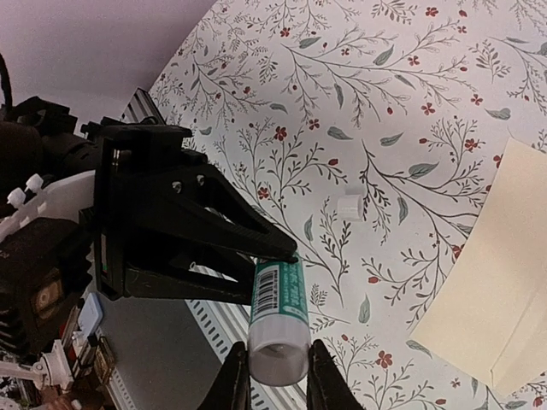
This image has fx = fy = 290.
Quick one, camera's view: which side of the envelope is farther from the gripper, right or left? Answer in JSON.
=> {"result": "right"}
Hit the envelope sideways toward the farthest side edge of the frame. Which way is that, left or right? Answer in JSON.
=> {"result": "left"}
